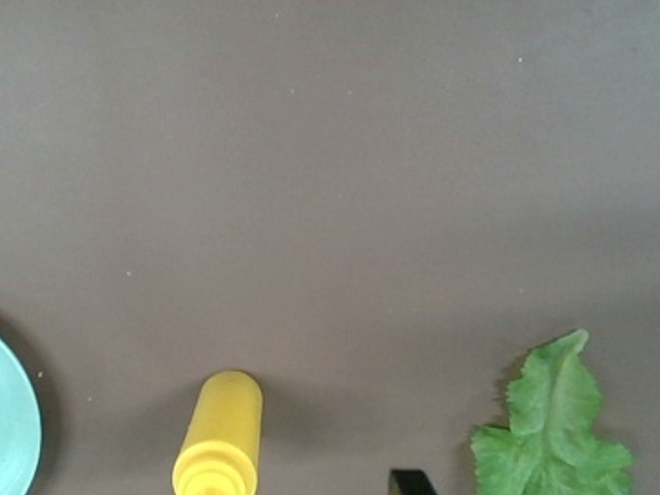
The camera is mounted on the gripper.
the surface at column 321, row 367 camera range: 53.0cm
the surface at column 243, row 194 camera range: 50.6cm
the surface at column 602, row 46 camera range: 51.0cm
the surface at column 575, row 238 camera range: 52.9cm
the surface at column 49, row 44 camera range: 47.8cm
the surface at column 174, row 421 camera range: 52.8cm
